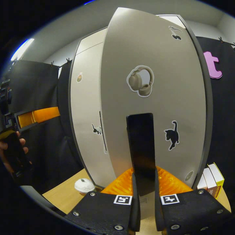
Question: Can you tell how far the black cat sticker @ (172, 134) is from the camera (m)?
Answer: 0.144 m

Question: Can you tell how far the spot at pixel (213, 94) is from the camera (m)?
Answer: 0.444 m

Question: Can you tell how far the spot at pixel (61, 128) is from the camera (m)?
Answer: 0.847 m

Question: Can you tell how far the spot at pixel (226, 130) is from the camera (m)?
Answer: 0.395 m

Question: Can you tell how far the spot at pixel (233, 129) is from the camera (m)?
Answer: 0.364 m

